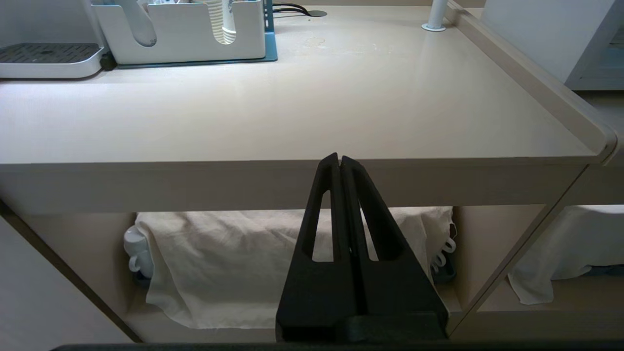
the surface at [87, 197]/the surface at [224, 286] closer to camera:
the surface at [87, 197]
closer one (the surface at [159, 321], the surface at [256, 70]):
the surface at [256, 70]
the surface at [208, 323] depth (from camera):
734 mm
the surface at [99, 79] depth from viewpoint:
546 mm
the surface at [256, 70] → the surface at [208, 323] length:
572 mm
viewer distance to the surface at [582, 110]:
434 mm
